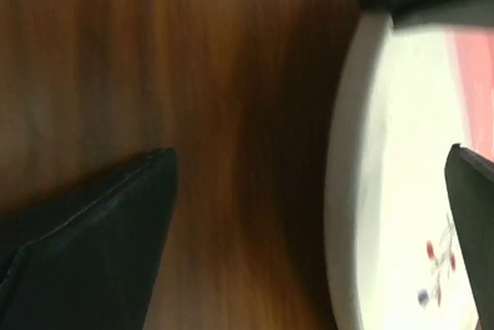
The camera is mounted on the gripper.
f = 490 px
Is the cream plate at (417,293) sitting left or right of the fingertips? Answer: Right
